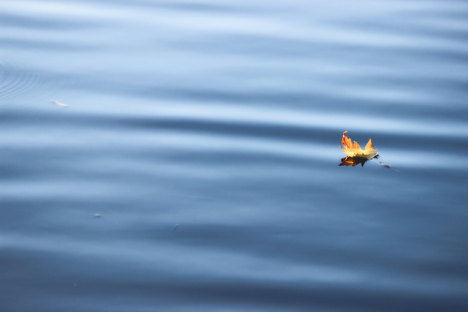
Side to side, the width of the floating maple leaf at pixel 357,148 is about 0.08m.
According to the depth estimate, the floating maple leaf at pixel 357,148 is 1.46m from the camera.
